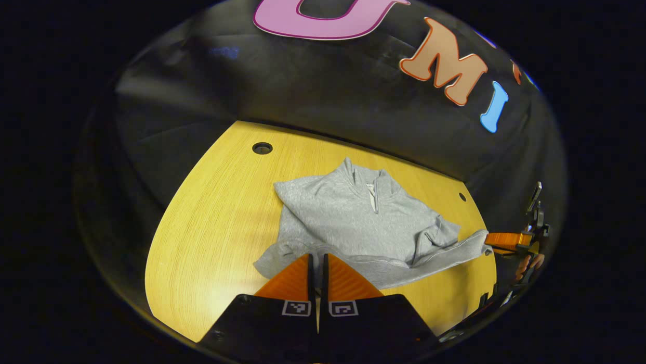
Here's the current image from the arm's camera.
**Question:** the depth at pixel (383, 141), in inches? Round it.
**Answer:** 18 in

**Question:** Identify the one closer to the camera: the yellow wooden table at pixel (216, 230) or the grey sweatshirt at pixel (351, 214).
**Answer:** The yellow wooden table

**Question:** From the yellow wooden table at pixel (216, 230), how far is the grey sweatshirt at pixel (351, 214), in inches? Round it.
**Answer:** 10 in

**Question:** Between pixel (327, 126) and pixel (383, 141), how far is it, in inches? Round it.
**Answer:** 7 in

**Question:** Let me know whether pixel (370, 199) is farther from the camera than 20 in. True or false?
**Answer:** False

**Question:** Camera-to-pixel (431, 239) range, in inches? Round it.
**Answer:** 11 in

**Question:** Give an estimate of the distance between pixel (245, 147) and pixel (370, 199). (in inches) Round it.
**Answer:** 14 in

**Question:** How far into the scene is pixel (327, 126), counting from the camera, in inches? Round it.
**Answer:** 17 in

